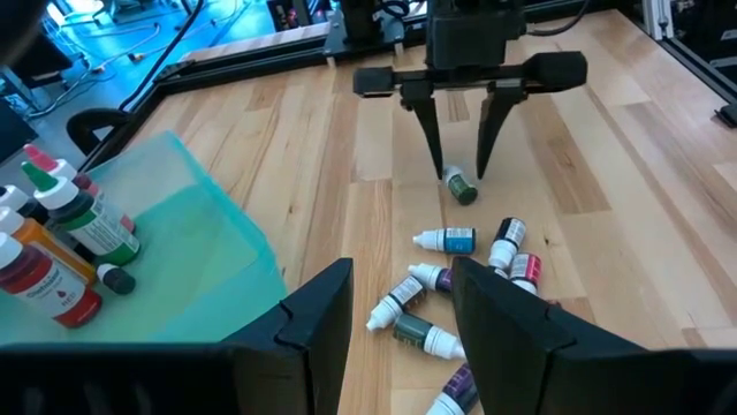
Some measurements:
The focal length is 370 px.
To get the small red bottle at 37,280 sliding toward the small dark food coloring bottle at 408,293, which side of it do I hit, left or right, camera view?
left
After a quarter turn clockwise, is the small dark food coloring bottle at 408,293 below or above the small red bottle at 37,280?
below
